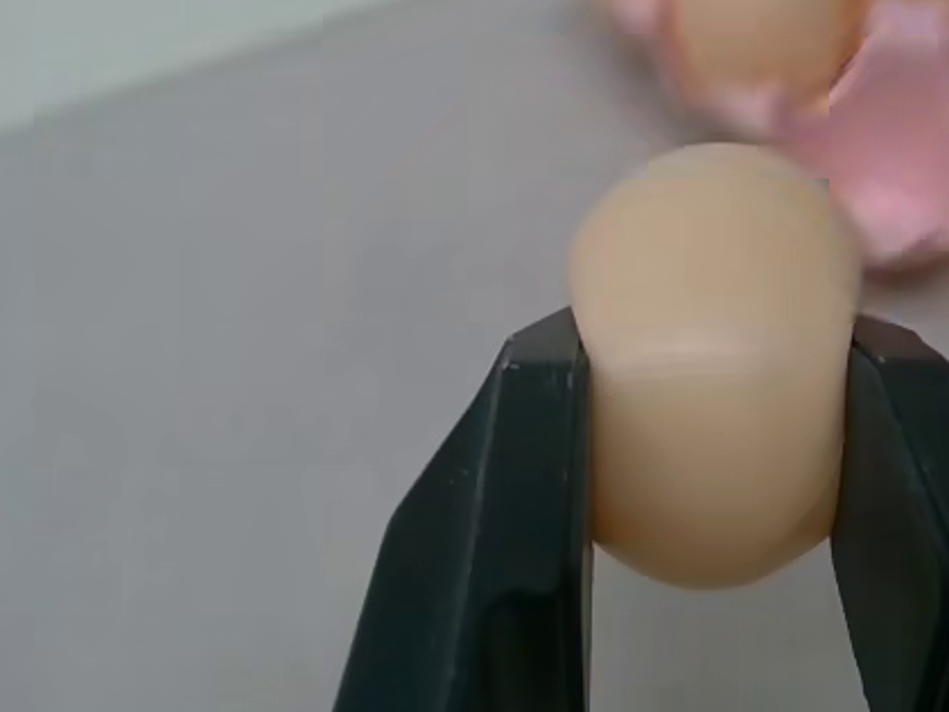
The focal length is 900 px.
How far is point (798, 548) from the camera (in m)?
0.086
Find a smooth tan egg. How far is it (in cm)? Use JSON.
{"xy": [715, 265], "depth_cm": 8.7}
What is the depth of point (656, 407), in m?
0.082
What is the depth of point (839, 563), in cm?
8.3
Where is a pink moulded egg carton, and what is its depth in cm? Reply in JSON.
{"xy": [945, 116], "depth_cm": 19.0}
